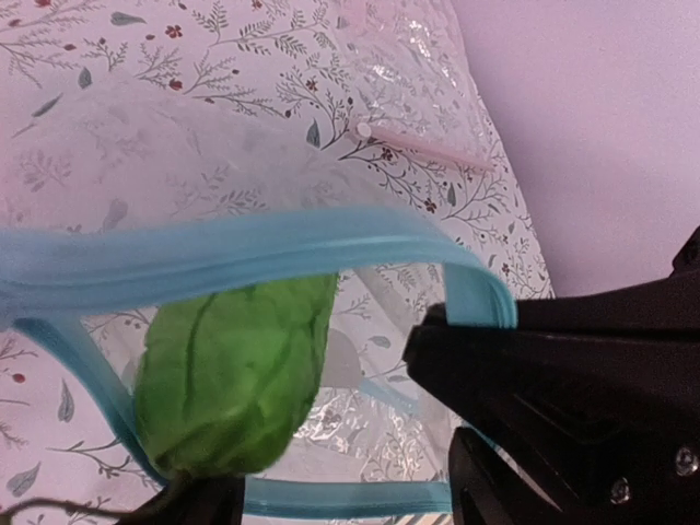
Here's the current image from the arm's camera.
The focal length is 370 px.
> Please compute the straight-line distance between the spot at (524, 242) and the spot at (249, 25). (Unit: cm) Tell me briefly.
Best guess: 47.8 cm.
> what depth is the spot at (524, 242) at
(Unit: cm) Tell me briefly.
53.3 cm from the camera.
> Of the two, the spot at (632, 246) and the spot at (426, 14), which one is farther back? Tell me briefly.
The spot at (632, 246) is further.
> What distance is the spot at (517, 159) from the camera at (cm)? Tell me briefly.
61.6 cm from the camera.
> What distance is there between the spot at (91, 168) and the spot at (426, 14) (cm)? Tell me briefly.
They're about 45.2 cm apart.
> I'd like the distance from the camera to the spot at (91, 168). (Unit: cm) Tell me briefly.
Depth: 20.4 cm.
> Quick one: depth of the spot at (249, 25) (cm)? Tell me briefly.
Maybe 30.9 cm.
